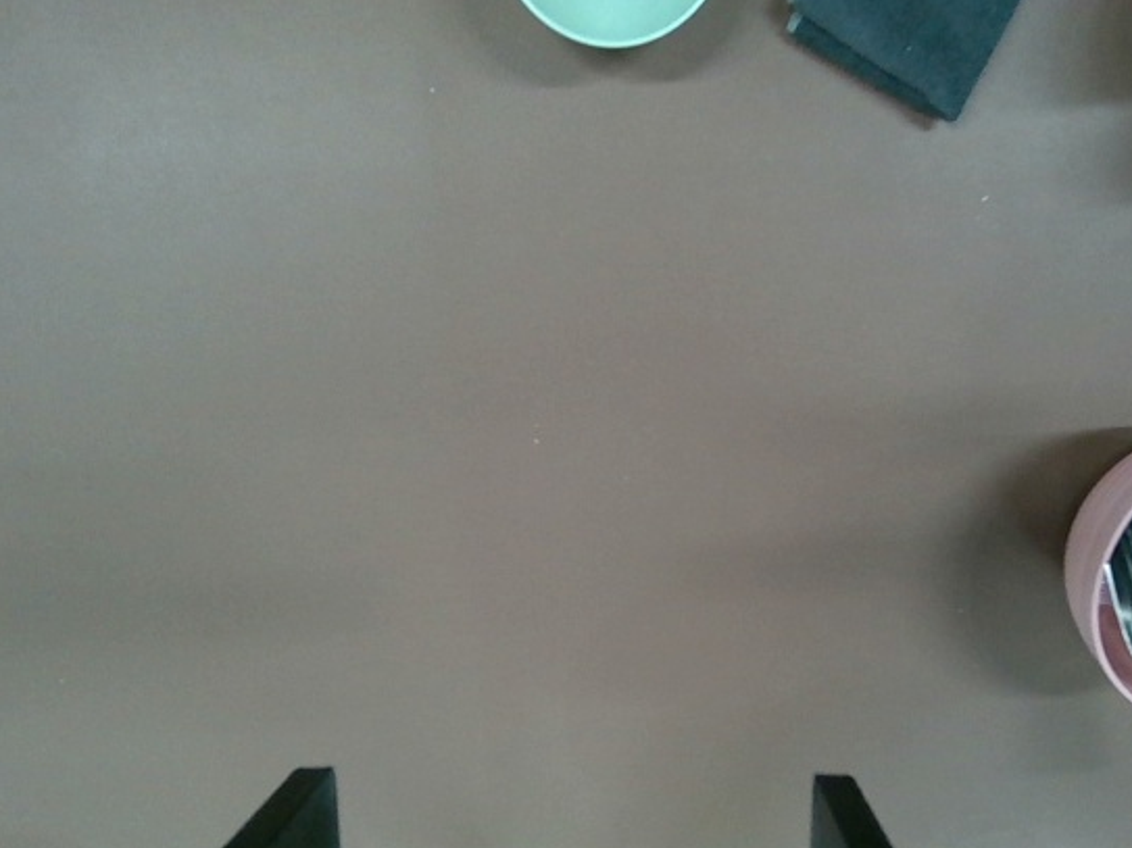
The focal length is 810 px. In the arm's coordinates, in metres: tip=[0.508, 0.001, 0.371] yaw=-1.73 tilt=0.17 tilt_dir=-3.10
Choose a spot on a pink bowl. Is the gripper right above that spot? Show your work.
Pink bowl: pixel (1122, 490)
Spot straight below the gripper: (591, 433)
Error right in the picture ≈ 0.320 m
Error up in the picture ≈ -0.030 m
Picture right, in the arm's axes = (cos(yaw), sin(yaw)) = (cos(-1.73), sin(-1.73)) = (-0.159, -0.987)
Picture up, in the arm's axes = (-sin(yaw), cos(yaw)) = (0.987, -0.159)
Move = error right × picture right + error up × picture up = 0.320 × (-0.159, -0.987) + (-0.030) × (0.987, -0.159) = (-0.080, -0.311) m
Target = tip + move = (0.508, 0.001) + (-0.080, -0.311) = (0.428, -0.310) m
Distance to move = √((-0.080)² + (-0.311)²) = 0.321 m
Lined up (within 0.02 m)? 0.321 ≥ 0.02, so no
